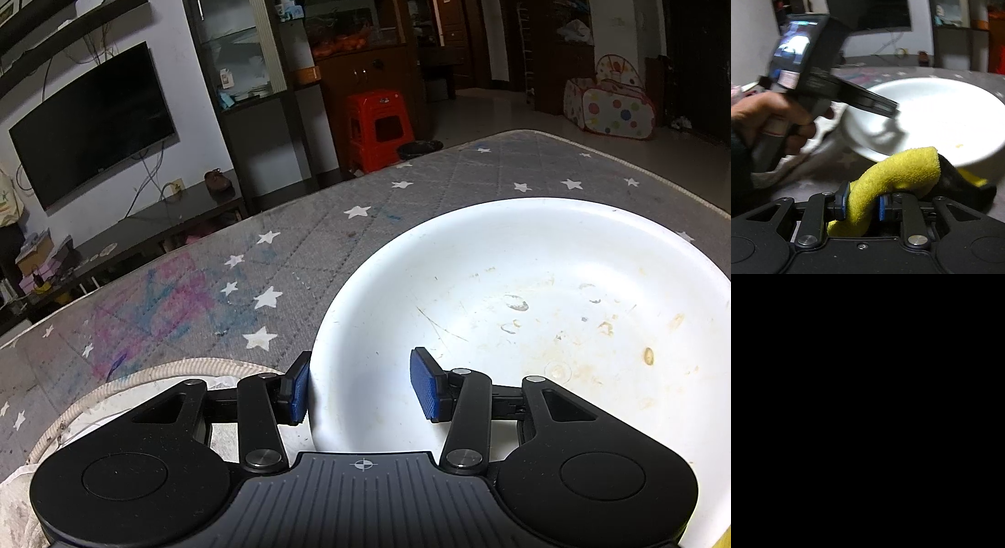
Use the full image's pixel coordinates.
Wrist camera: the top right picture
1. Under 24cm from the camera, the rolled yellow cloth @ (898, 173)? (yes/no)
Yes
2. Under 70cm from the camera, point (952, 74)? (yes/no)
Yes
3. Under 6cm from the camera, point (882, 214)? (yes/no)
No
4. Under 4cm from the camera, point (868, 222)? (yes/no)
No
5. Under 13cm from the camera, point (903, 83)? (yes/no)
No
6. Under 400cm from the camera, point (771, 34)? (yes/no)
Yes
